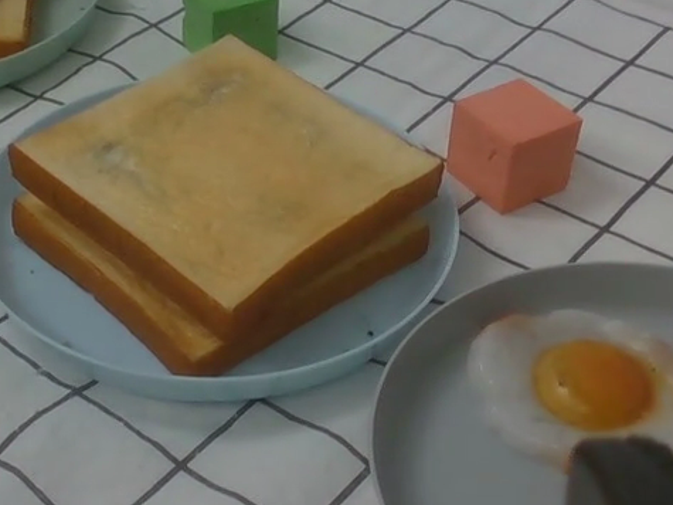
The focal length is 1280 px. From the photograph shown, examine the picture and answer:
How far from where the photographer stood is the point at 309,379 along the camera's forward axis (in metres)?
0.436

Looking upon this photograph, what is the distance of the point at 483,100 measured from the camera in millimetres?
534

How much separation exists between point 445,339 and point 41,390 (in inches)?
5.55

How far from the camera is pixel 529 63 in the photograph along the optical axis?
0.622 meters

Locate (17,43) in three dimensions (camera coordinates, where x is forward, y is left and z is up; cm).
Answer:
(58.0, 14.7, 9.7)

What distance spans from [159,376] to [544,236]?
0.587ft

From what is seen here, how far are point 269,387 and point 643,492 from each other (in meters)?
0.338

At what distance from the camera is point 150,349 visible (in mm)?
456

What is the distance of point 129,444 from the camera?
424mm

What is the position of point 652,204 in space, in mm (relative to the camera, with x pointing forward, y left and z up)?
(543, -126, 19)

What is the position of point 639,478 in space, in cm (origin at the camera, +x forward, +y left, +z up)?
(10.0, -2.2, -1.7)

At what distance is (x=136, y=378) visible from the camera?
0.425 m

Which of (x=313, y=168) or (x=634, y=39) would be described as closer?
(x=313, y=168)

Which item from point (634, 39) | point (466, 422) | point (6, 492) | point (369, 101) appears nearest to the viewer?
point (6, 492)

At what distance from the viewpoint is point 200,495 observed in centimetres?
41.0

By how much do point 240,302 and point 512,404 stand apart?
0.097 meters

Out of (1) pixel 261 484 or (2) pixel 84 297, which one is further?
(2) pixel 84 297

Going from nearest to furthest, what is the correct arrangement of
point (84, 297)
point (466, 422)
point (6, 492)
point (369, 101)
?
point (6, 492) < point (466, 422) < point (84, 297) < point (369, 101)

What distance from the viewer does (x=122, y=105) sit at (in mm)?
493

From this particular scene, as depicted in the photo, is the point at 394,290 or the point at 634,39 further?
the point at 634,39

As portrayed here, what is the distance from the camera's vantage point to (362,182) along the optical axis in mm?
474

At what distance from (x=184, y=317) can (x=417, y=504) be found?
0.331 feet

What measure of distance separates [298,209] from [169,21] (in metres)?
0.214
